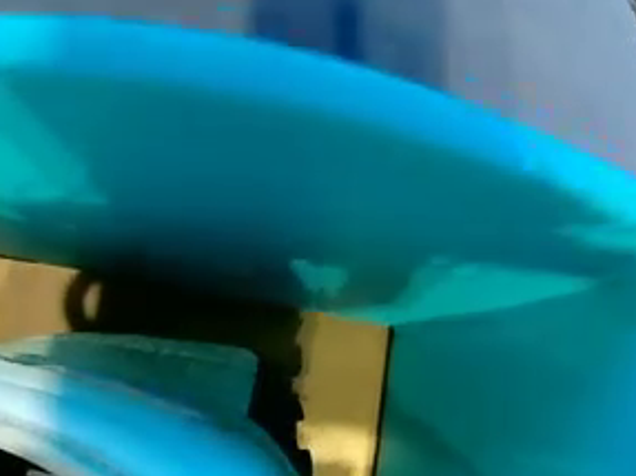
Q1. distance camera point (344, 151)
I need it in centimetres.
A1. The depth is 6.0 centimetres.

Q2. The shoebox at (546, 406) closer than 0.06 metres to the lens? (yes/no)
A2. No.

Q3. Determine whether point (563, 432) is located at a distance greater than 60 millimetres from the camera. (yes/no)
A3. Yes.

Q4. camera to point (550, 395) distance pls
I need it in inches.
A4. Roughly 3.7 inches from the viewpoint.

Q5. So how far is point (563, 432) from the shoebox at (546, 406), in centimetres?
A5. Somewhere around 0.9 centimetres.

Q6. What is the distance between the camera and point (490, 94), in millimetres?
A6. It's roughly 245 millimetres from the lens.

